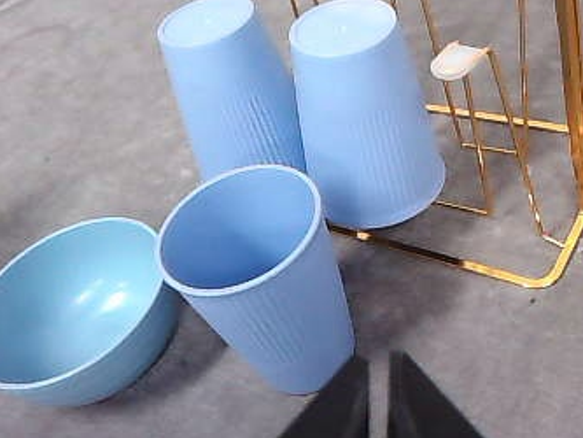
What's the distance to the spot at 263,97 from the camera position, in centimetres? 44.9
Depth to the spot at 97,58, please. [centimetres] 78.7
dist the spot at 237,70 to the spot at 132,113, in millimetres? 280
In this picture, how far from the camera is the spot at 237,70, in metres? 0.437
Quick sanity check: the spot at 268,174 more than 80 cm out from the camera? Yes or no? No.
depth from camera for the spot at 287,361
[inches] 15.9
